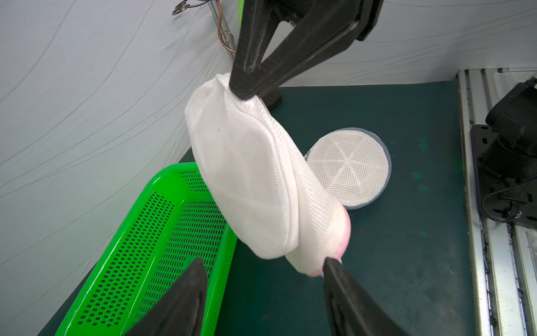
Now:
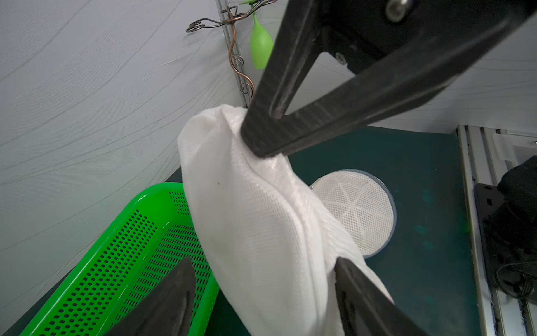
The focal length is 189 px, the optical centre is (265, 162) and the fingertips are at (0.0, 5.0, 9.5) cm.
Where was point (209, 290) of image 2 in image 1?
[224, 245]
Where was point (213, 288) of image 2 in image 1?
[229, 239]
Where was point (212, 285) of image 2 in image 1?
[227, 235]
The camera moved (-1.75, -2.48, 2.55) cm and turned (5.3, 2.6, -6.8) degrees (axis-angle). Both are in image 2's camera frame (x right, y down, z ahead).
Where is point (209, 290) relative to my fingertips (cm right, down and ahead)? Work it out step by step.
Match in image 1: (224, 245)
Lens distortion: small
Without the rotation = (224, 245) rotated by (-5.3, -2.6, 6.8) degrees = (202, 262)
Shift in y = 262 − 290 = -28 px
Pixels from centre = 262 − 162 = 100 px
Depth = (focal length × move down − pixels from centre × move ahead) ÷ shift = (189 × (-2.48) − 100 × 2.55) ÷ (-28) = (-468.72 − 255) ÷ (-28) = -723.72 ÷ (-28) = 25.8 cm
Right of the camera ≈ -7.7 cm
Down from the camera ≈ 16.4 cm
Offset = (right, down, depth) − fingertips = (-7.7, 16.4, 25.8) − (0.0, 5.0, 9.5) = (-7.7, 11.4, 16.3) cm
Would closing now pinch that exact spot? no
